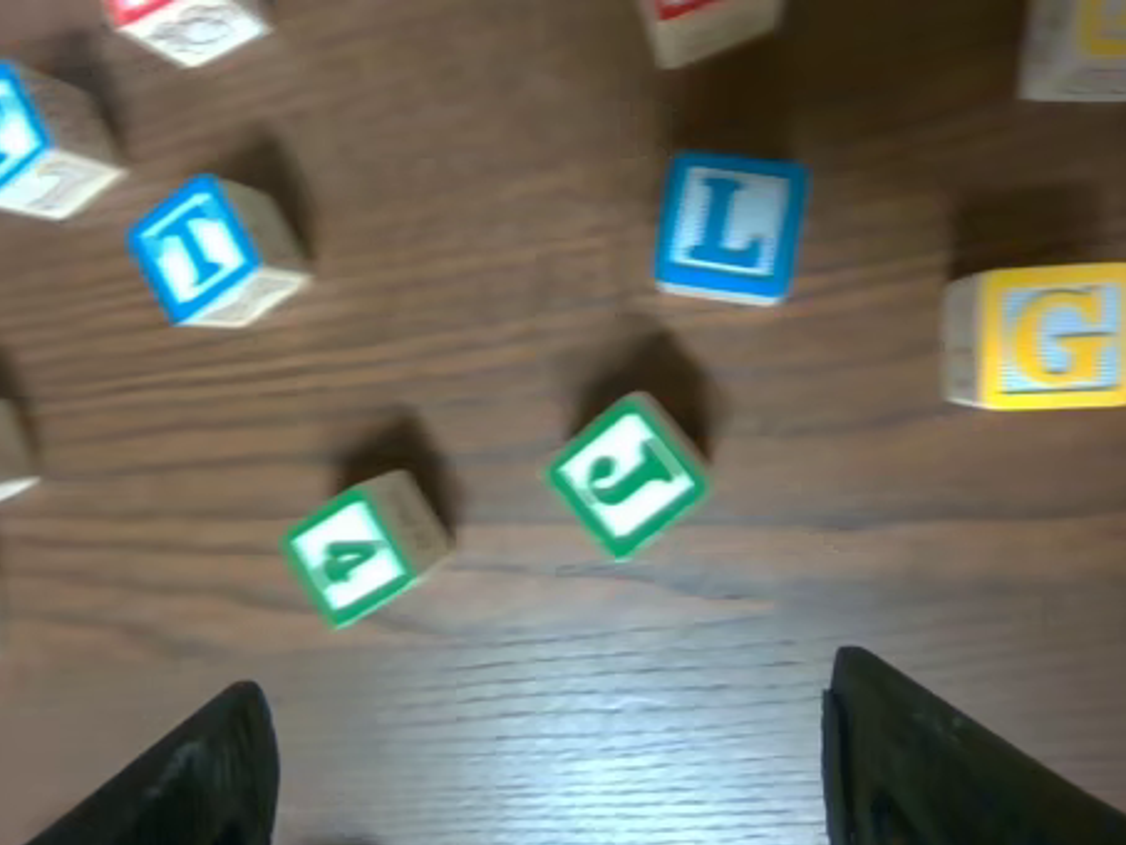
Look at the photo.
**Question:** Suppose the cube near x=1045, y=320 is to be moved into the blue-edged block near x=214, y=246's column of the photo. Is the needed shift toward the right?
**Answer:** no

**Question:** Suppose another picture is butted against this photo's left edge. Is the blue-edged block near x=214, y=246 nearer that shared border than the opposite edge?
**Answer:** yes

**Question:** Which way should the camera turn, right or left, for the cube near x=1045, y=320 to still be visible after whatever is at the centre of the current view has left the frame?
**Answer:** right

